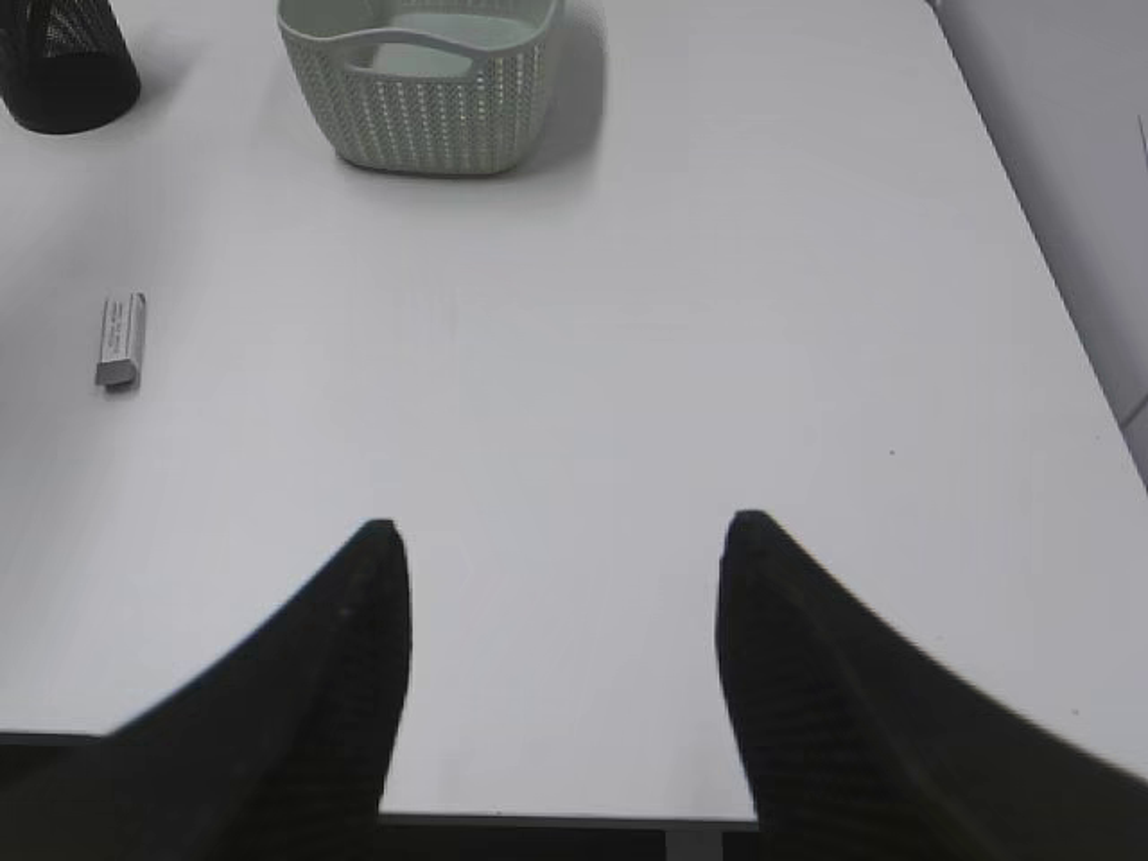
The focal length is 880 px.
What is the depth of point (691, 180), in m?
0.518
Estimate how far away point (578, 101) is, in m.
0.562
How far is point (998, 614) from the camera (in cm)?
35.7
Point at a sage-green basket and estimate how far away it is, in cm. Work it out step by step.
Pixel: (422, 81)
Edges: (302, 88), (549, 88)
Size in pixels = 549 − 302 = 247 px
Actual size ≈ 13.4 cm
Depth = focal length × actual size / size in pixels = 880 × 13.4 / 247 = 47.7 cm
